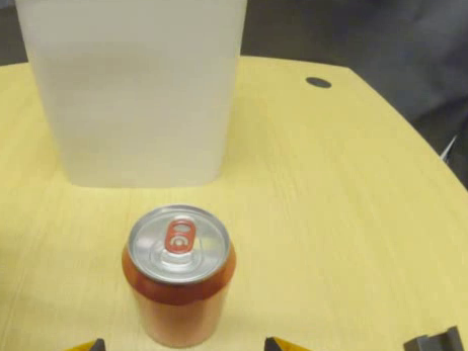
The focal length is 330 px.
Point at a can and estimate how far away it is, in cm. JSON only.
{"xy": [179, 252], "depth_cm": 16.4}
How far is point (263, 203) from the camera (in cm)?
33.7
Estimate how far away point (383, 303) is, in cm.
24.7
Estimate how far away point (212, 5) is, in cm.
20.2
